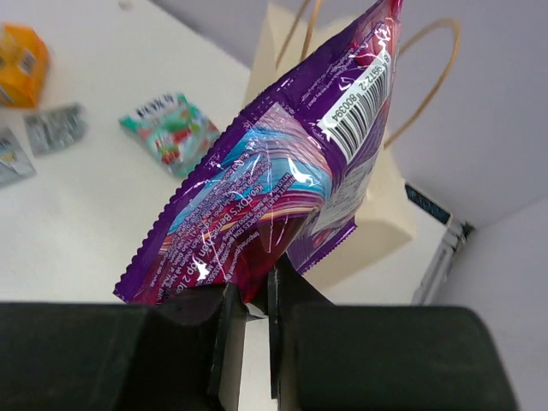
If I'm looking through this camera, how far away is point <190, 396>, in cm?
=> Roughly 6.1 cm
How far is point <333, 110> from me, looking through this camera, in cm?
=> Roughly 10.0 cm
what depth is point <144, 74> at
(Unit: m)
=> Roughly 0.666 m
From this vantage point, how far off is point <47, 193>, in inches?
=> Roughly 20.9 in
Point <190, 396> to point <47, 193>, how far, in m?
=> Roughly 0.588 m
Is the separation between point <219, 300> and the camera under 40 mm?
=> No
